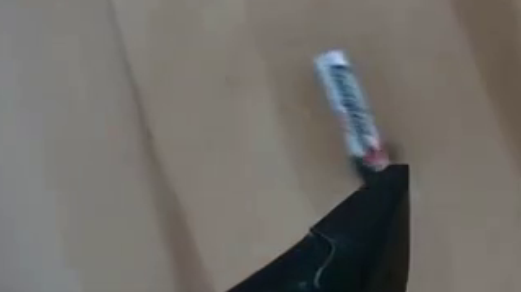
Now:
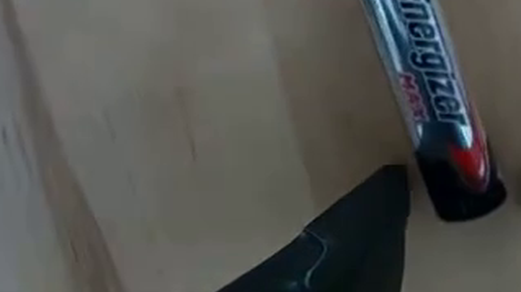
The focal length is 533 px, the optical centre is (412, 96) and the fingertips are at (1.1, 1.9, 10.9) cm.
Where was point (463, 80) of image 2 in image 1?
[369, 110]
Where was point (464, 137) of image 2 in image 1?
[373, 144]
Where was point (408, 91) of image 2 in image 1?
[343, 120]
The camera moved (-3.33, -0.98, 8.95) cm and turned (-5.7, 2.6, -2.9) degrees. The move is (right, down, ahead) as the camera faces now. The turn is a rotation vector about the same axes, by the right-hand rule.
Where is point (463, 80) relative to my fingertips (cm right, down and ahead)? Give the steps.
Match in image 1: (369, 110)
Lens distortion: small
Corrected for the turn = (369, 110) rotated by (5.7, -2.6, 2.9) degrees = (345, 54)
Shift in x = 345 - 463 = -118 px
Pixels from centre = 345 - 412 = -67 px
Depth = (focal length × move right - pixels from centre × move ahead) / shift = (533 × (-3.33) - (-67) × 8.95) / (-118) = (-1774.89 - (-599.65)) / (-118) = -1175.24 / (-118) = 10.0 cm
Right of the camera = (x - centre x) × depth / focal length = (463 - 412) × 10.0 / 533 = 1.0 cm
Down from the camera = (y - centre y) × depth / focal length = (80 - 96) × 10.0 / 533 = -0.3 cm
From the fingertips = (right, down, depth) - fingertips = (1.0, -0.3, 10.0) - (1.1, 1.9, 10.9) = (-0.1, -2.2, -0.9) cm
Between the fingers? no
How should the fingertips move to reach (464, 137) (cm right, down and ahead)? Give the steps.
Match in image 1: (373, 144)
Lens distortion: small
Corrected for the turn = (373, 144) rotated by (5.7, -2.6, 2.9) degrees = (348, 88)
Shift in x = 348 - 464 = -116 px
Pixels from centre = 348 - 412 = -64 px
Depth = (focal length × move right - pixels from centre × move ahead) / shift = (533 × (-3.33) - (-64) × 8.95) / (-116) = (-1774.89 - (-572.8)) / (-116) = -1202.09 / (-116) = 10.4 cm
Right of the camera = (x - centre x) × depth / focal length = (464 - 412) × 10.4 / 533 = 1.0 cm
Down from the camera = (y - centre y) × depth / focal length = (137 - 96) × 10.4 / 533 = 0.8 cm
From the fingertips = (right, down, depth) - fingertips = (1.0, 0.8, 10.4) - (1.1, 1.9, 10.9) = (-0.1, -1.1, -0.5) cm
Between the fingers? maybe
